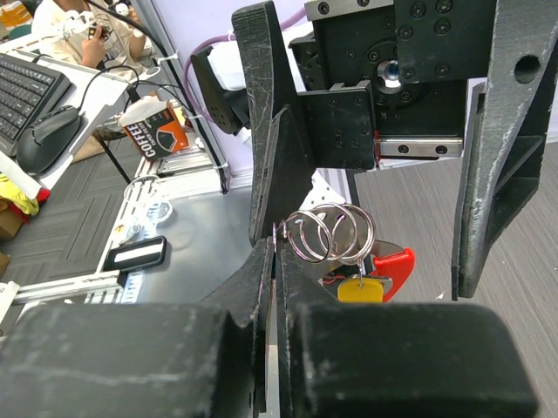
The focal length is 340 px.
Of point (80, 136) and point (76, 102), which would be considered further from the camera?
point (76, 102)

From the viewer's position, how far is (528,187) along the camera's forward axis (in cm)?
15.2

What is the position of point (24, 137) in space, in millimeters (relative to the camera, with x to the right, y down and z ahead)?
(-325, -91, 430)

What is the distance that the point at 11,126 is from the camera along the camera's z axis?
19.76 inches

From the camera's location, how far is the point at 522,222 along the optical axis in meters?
0.617

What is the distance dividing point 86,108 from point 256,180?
40.4 cm

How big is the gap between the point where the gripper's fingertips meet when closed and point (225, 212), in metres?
0.672

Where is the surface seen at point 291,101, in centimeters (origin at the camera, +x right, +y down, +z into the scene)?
(0.6, -5.8, 18.5)

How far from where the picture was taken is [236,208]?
809mm

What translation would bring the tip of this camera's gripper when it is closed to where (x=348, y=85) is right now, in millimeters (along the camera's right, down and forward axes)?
(40, -86, 39)

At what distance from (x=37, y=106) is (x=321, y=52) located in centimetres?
49.3

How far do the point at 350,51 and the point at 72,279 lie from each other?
31.28 inches

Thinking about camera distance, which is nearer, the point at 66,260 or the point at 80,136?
the point at 80,136

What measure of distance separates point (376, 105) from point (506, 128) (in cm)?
8.1

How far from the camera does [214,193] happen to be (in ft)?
2.822

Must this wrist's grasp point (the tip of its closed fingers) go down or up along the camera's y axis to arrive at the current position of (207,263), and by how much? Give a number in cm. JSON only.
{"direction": "down", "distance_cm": 9.8}

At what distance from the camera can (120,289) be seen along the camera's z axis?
72.8cm

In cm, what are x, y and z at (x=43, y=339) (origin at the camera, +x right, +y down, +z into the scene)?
(-2.3, 1.2, 3.2)

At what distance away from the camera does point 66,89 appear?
507 millimetres

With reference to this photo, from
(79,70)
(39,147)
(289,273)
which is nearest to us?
(289,273)

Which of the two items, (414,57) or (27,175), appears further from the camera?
(27,175)

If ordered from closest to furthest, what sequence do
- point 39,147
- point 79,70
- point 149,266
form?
point 39,147 → point 79,70 → point 149,266

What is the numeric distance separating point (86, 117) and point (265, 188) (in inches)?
15.65

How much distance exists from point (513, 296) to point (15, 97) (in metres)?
0.853

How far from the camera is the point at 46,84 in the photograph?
505 millimetres

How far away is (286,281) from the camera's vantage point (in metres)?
0.096

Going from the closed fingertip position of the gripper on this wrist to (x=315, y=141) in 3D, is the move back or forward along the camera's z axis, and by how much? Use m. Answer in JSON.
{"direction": "forward", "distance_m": 0.057}
